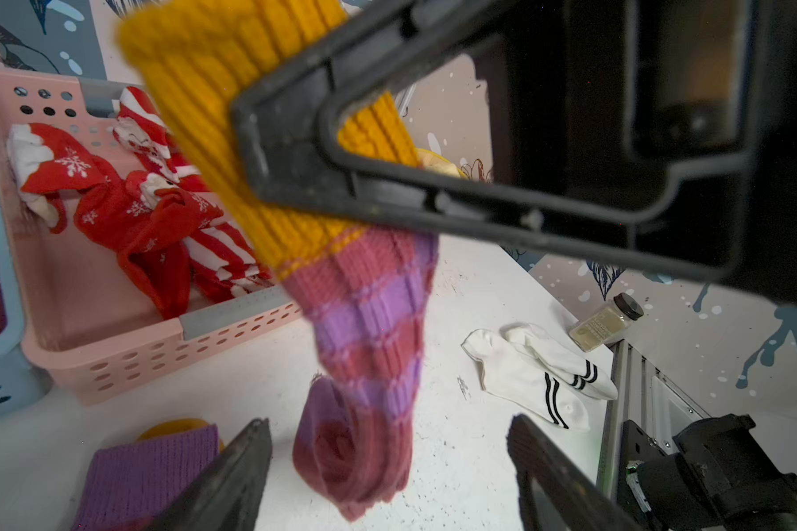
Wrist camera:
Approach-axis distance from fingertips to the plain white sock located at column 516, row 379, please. around 234 millimetres
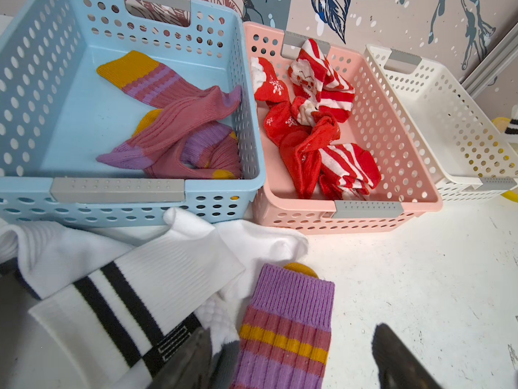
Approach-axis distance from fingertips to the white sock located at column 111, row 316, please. around 64 millimetres
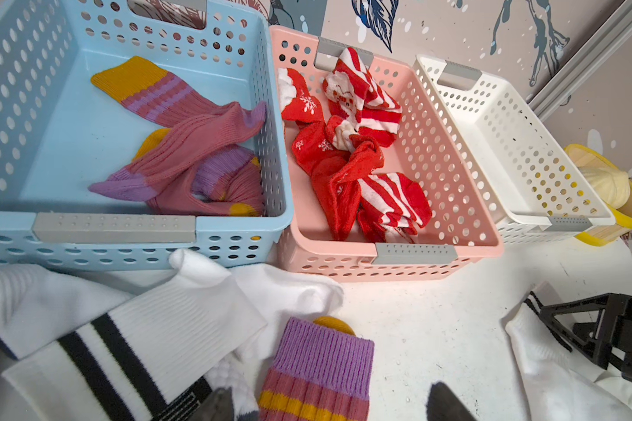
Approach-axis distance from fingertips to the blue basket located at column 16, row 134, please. around 180 millimetres
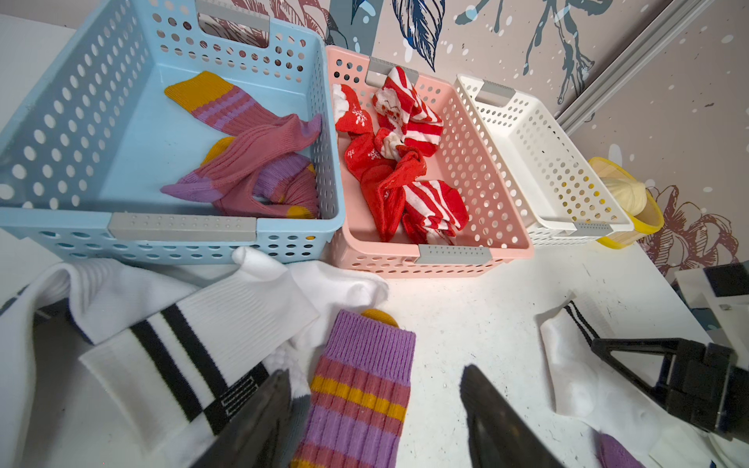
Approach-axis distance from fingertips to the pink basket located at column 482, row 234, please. around 237 millimetres
